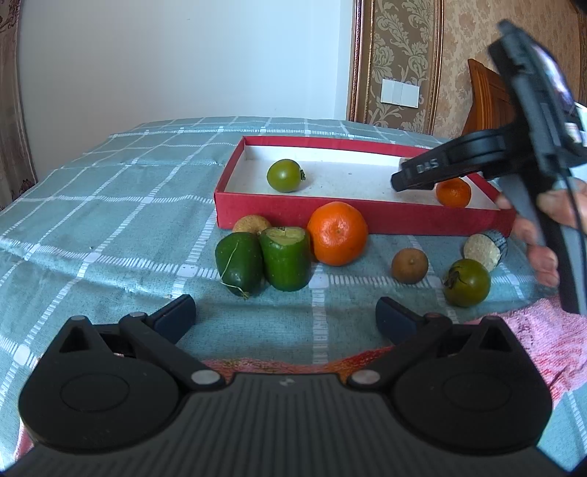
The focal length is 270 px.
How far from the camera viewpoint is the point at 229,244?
0.538 feet

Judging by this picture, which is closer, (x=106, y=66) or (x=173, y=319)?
(x=173, y=319)

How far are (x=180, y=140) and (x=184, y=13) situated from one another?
1.864 ft

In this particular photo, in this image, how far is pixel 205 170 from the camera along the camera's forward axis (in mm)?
337

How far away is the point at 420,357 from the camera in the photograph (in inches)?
2.71

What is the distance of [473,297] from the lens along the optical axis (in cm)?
14.2

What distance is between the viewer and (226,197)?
0.206 m

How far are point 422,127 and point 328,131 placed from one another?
629 mm

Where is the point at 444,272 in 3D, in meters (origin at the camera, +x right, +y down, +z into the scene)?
(0.124, 0.032, 0.187)

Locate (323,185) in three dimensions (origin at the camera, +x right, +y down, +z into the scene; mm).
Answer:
(42, -52, 302)

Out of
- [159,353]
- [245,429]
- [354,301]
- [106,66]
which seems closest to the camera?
[245,429]

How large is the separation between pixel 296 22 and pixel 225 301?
0.931 metres

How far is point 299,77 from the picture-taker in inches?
32.67

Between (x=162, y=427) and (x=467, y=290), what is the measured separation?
17.4 centimetres

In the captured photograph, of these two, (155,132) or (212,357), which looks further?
(155,132)

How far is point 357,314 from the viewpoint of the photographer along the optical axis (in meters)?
0.155

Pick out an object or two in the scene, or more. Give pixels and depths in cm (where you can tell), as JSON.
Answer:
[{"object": "pink cloth", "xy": [543, 341]}, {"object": "small orange", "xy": [453, 192], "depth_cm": 26.7}, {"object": "green tomato", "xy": [285, 175], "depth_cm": 26.4}, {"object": "red box", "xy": [389, 219], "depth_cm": 21.7}]

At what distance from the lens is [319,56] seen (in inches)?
31.48
